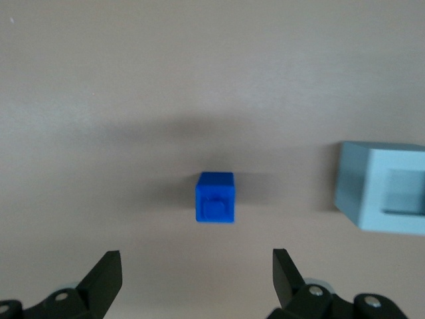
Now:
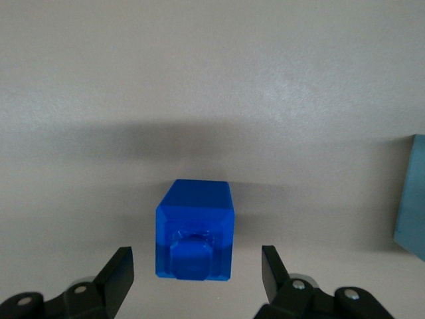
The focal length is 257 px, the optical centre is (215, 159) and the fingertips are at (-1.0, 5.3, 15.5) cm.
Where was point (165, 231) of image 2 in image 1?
[200, 197]
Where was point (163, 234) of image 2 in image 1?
[199, 198]
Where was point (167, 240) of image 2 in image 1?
[201, 201]
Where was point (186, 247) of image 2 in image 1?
[212, 204]
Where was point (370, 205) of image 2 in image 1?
[317, 183]
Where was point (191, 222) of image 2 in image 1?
[213, 192]
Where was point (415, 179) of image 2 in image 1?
[345, 169]
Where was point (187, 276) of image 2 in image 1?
[213, 218]
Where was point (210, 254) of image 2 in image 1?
[223, 208]
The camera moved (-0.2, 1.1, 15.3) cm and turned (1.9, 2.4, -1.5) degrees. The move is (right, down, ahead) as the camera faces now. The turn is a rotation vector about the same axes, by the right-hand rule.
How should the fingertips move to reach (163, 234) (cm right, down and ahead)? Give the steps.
Same point in image 1: (199, 198)
Lens distortion: small
With the camera's turn undone = (199, 198) rotated by (-1.9, -2.4, 1.5) degrees = (187, 206)
Parallax in y = 206 - 234 = -28 px
Pixels from centre = 206 - 159 = 47 px
Depth = (focal length * move down - pixels from centre * move ahead) / parallax = (257 * 1.1 - 47 * 15.3) / (-28) = (282.7 - 719.1) / (-28) = -436.4 / (-28) = 15.6 cm
Right of the camera = (x - centre x) * depth / focal length = (163 - 215) * 15.6 / 257 = -3.2 cm
Down from the camera = (y - centre y) * depth / focal length = (234 - 159) * 15.6 / 257 = 4.6 cm
Offset = (right, down, depth) - fingertips = (-3.2, 4.6, 15.6) - (-1.0, 5.3, 15.5) = (-2.2, -0.7, 0.1) cm
Between the fingers? maybe
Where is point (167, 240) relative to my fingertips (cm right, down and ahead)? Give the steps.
Same point in image 1: (201, 201)
Lens distortion: small
With the camera's turn undone = (201, 201) rotated by (-1.9, -2.4, 1.5) degrees = (189, 209)
Parallax in y = 209 - 240 = -31 px
Pixels from centre = 209 - 159 = 50 px
Depth = (focal length * move down - pixels from centre * move ahead) / parallax = (257 * 1.1 - 50 * 15.3) / (-31) = (282.7 - 765) / (-31) = -482.3 / (-31) = 15.6 cm
Right of the camera = (x - centre x) * depth / focal length = (167 - 215) * 15.6 / 257 = -2.9 cm
Down from the camera = (y - centre y) * depth / focal length = (240 - 159) * 15.6 / 257 = 4.9 cm
Offset = (right, down, depth) - fingertips = (-2.9, 4.9, 15.6) - (-1.0, 5.3, 15.5) = (-1.9, -0.4, 0.1) cm
Between the fingers? yes
